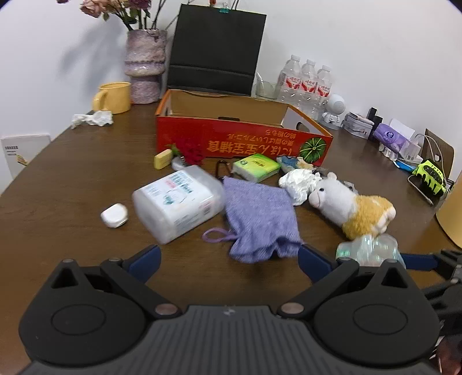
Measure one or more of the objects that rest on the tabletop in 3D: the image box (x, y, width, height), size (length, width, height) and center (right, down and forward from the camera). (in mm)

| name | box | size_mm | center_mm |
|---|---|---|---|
| white bottle cap | [100, 203, 28, 25] | [29, 26, 15] | [-130, 35, 218] |

